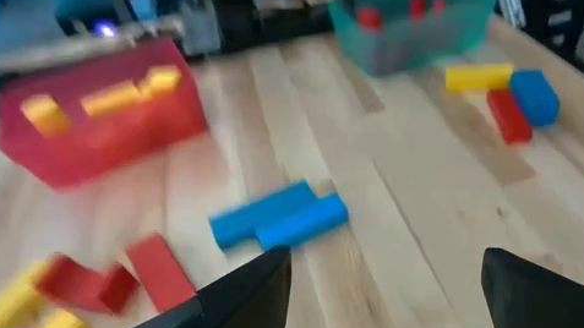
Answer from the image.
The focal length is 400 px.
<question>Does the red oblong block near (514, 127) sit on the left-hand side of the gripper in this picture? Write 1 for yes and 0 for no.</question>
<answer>0</answer>
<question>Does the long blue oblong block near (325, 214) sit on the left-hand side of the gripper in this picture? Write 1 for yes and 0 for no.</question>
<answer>1</answer>
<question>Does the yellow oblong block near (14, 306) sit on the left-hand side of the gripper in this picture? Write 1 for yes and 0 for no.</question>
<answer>1</answer>
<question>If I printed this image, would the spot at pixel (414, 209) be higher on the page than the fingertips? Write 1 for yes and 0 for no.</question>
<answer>1.</answer>
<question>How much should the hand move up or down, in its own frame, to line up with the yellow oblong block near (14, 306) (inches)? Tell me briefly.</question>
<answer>4.9 inches down in the wrist view.</answer>
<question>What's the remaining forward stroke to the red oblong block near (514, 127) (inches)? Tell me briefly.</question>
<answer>Close to 11.1 inches.</answer>
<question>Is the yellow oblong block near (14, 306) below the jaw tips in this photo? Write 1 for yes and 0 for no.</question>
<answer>1.</answer>
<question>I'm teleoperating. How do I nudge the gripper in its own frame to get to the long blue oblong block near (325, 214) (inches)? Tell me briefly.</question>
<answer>Move 1.3 inches left, 2.9 inches down and 8.2 inches forward.</answer>
